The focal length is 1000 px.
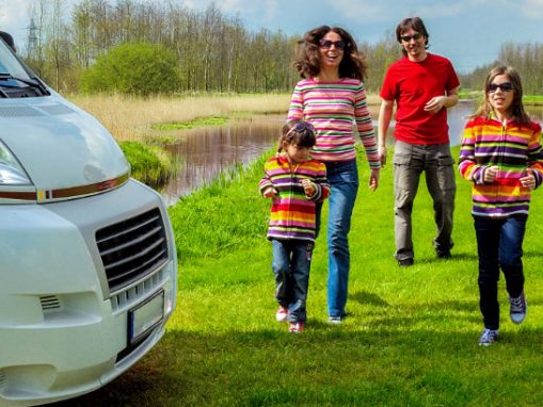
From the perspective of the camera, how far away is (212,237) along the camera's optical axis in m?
11.8

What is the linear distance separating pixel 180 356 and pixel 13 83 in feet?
7.58

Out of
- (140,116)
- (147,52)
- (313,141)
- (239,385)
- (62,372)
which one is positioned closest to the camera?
(62,372)

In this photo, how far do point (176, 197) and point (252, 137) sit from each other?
16802 millimetres

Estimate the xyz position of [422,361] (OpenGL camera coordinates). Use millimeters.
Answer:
(889, -940, -6312)

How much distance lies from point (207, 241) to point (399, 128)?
294cm

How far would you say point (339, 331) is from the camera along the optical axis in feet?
23.3

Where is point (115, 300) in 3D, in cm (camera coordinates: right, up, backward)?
(-67, -42, -433)

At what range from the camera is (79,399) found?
17.4 ft

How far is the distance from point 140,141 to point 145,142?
0.83 feet

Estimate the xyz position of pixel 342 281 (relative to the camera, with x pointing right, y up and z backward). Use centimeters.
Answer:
(49, -55, -731)

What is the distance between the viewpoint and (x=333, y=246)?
7185 mm

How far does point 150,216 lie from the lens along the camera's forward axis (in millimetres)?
4902

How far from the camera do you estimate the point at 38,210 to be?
158 inches

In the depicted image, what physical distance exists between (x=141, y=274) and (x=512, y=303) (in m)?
3.44

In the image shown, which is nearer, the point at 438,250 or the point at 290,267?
the point at 290,267

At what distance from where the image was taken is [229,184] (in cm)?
1834

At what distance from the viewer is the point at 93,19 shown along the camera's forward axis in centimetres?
4784

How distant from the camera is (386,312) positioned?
781cm

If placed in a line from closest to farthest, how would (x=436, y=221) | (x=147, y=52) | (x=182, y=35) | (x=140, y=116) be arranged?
(x=436, y=221) < (x=140, y=116) < (x=147, y=52) < (x=182, y=35)

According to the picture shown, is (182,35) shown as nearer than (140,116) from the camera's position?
No

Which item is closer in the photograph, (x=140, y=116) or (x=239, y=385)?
(x=239, y=385)

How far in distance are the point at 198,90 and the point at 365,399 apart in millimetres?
63343
